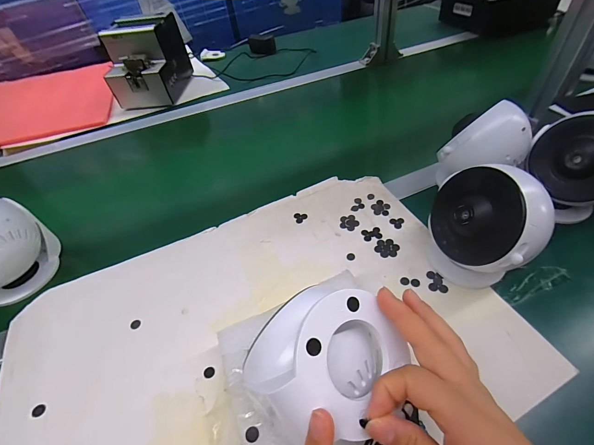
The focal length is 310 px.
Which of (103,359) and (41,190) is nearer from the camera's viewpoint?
(103,359)

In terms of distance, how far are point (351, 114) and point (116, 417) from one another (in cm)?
104.5

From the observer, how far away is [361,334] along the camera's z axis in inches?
8.60

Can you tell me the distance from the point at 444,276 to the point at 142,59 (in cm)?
72.5

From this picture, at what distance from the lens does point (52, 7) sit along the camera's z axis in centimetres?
85.3

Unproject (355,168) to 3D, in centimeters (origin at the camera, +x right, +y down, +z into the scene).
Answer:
(22.1, -20.5, 114.0)

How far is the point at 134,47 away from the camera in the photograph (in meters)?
0.681

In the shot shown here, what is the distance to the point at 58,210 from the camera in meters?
1.152

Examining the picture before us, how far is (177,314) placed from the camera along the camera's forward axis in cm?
35.4

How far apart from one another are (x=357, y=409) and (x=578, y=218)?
39.6 centimetres

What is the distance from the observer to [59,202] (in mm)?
1150

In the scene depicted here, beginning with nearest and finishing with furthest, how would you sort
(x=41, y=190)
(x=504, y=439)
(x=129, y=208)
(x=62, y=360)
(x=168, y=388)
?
(x=504, y=439)
(x=168, y=388)
(x=62, y=360)
(x=41, y=190)
(x=129, y=208)

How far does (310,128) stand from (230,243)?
44.50 inches

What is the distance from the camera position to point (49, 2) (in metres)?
0.847

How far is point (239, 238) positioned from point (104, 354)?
191 millimetres

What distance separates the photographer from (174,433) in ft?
0.891

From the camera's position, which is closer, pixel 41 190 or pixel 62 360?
pixel 62 360

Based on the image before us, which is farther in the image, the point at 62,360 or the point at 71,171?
the point at 71,171

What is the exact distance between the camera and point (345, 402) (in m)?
0.182

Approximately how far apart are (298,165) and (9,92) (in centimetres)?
89.6

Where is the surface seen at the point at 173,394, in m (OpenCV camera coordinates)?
(-0.115, 0.162, 0.294)

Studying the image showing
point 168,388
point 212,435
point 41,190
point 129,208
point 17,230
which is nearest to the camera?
point 212,435

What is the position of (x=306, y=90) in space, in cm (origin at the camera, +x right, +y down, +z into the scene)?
(4.6, -57.8, 134.3)
